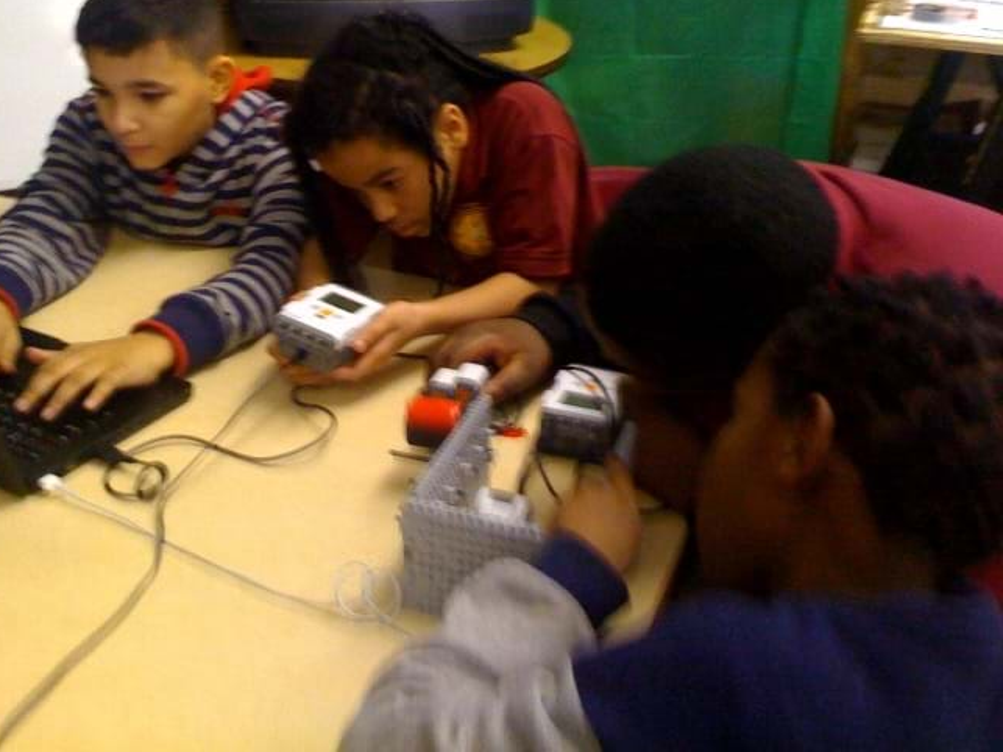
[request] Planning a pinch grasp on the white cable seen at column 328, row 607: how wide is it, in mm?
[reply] 6
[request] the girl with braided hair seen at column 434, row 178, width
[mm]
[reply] 387
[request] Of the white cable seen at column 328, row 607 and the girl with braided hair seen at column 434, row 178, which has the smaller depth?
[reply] white cable
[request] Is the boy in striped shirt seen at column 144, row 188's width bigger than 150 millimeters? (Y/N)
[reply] Y
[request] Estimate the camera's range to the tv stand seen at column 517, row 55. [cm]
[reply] 313
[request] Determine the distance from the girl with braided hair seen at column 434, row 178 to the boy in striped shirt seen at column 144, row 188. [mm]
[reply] 405
